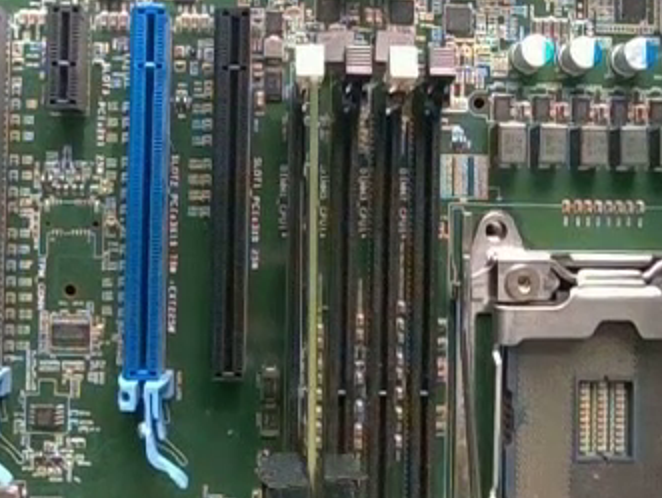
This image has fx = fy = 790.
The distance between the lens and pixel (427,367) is 20cm.
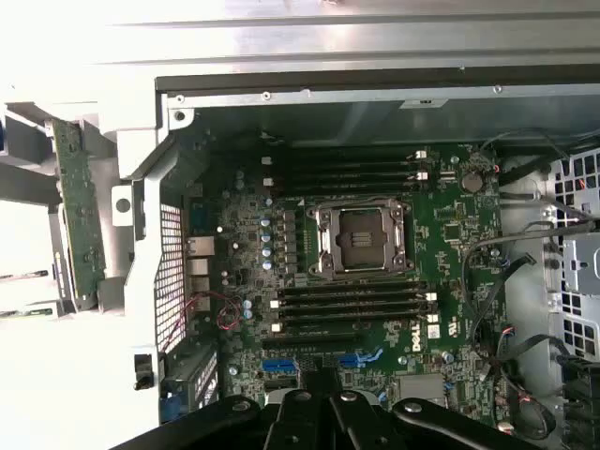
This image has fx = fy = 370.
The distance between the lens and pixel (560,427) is 36cm.
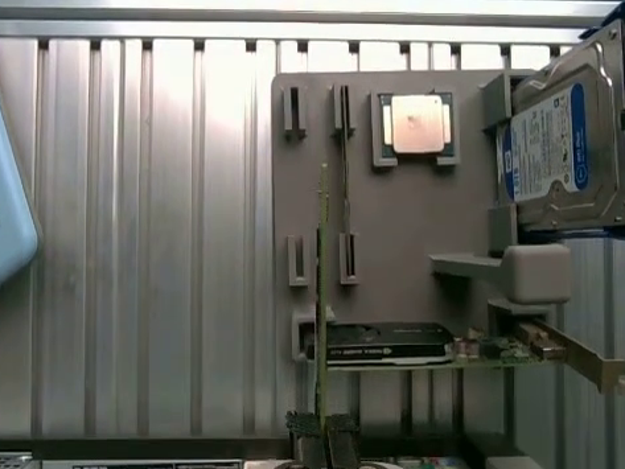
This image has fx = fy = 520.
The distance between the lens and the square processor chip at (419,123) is 38cm.
